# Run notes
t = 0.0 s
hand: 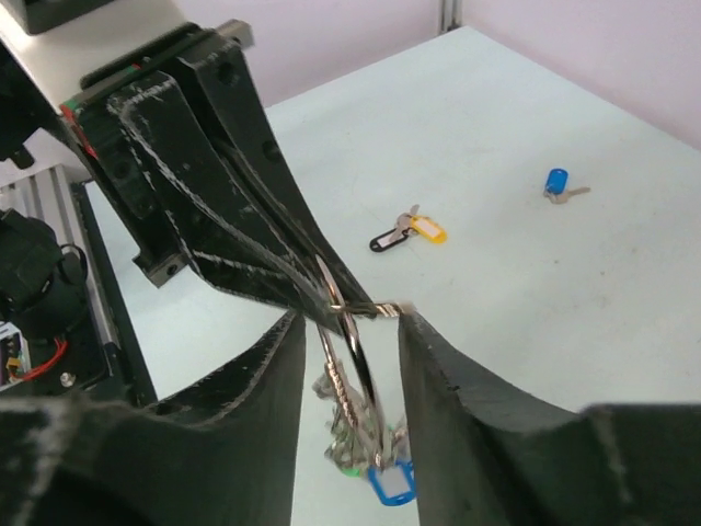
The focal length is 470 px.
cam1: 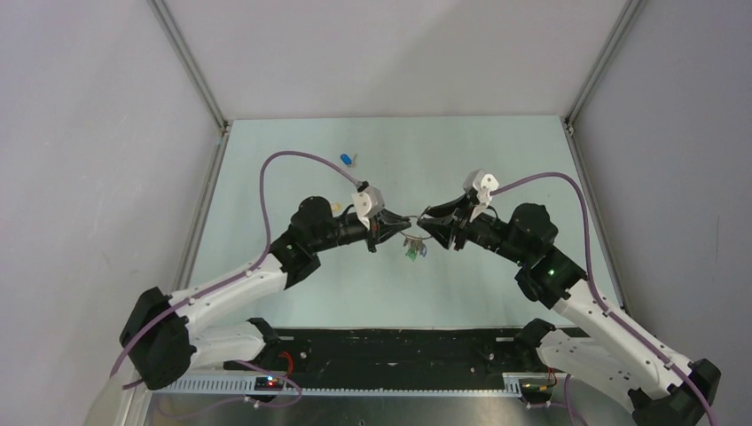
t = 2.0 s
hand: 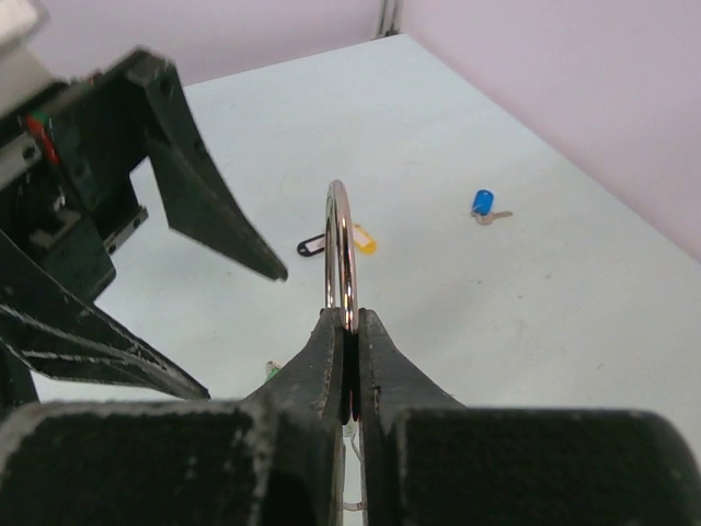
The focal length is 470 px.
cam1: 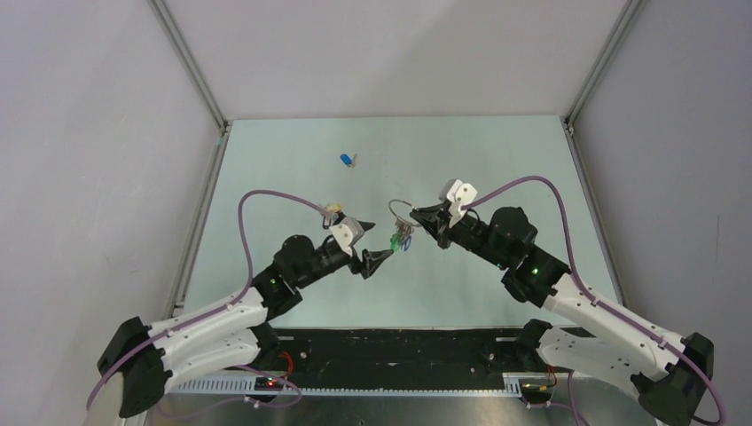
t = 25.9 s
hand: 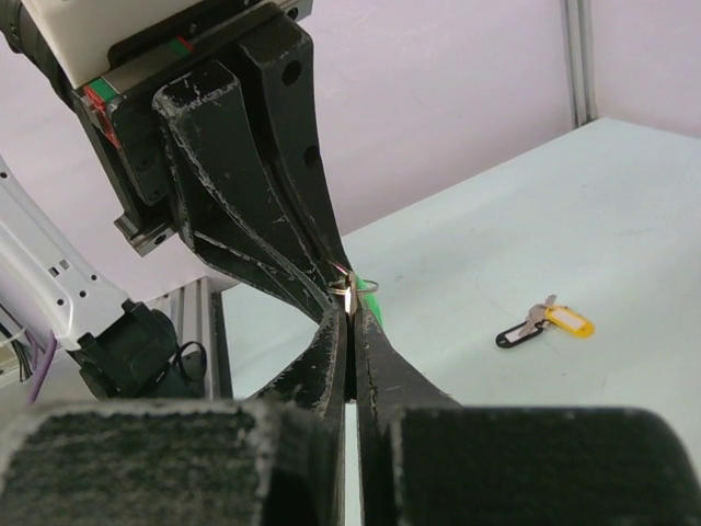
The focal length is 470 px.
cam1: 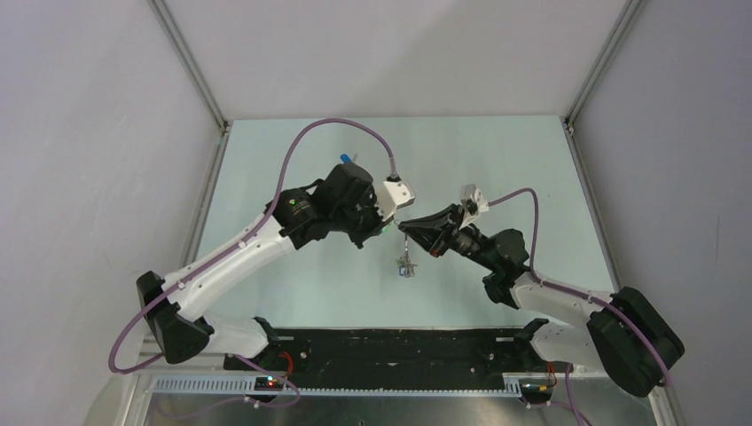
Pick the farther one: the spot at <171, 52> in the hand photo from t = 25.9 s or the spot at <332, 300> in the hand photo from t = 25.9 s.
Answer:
The spot at <332, 300> in the hand photo from t = 25.9 s, I'd say.
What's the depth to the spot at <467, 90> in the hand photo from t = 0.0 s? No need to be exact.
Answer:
It's 0.73 m away.
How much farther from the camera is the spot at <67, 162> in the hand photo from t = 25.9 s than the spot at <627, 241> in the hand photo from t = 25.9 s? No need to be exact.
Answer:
The spot at <67, 162> in the hand photo from t = 25.9 s sits 0.14 m further back.
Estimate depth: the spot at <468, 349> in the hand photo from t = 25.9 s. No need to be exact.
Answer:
It's roughly 0.47 m from the lens.
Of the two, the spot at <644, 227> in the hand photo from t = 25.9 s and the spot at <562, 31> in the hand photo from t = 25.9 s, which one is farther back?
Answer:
That's the spot at <562, 31> in the hand photo from t = 25.9 s.
